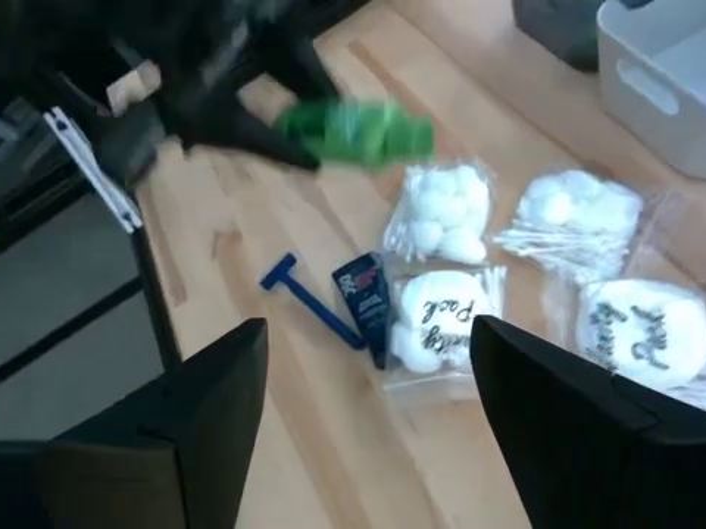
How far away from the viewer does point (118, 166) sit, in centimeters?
21.6cm
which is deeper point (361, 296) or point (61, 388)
point (61, 388)
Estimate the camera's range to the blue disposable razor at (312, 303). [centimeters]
39.9cm
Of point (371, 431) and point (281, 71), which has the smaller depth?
point (281, 71)
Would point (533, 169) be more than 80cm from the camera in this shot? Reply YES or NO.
NO
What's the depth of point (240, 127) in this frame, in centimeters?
24.8cm
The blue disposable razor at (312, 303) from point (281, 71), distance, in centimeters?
18.8cm
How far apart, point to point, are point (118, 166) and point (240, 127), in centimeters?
6.4cm
